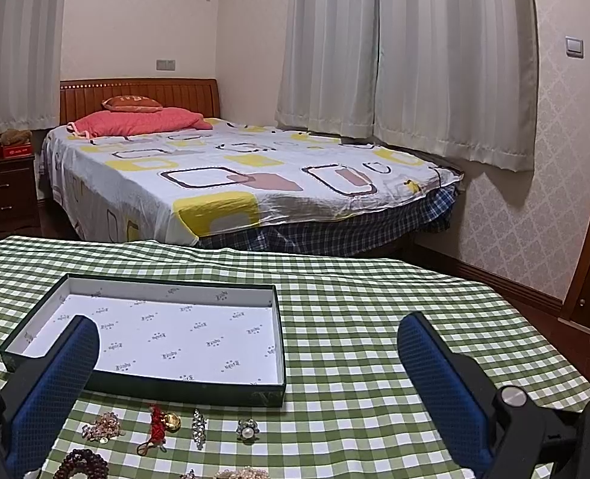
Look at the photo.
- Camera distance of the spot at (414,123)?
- 174 cm
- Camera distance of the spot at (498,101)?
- 139 cm
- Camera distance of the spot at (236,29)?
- 267 cm
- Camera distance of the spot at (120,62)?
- 237 cm
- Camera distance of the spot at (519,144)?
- 137 cm
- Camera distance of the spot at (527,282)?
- 153 cm
